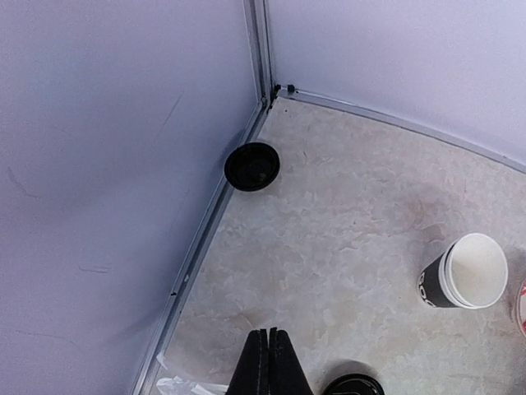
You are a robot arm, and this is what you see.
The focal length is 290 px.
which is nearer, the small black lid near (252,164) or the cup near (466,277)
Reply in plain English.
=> In this photo, of the small black lid near (252,164) and the cup near (466,277), the one closer to the camera is the cup.
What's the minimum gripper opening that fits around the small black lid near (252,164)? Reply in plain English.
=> The real-world width of the small black lid near (252,164) is close to 8.8 cm.
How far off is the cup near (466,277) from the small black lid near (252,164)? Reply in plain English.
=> The small black lid near (252,164) and the cup near (466,277) are 37.0 cm apart.
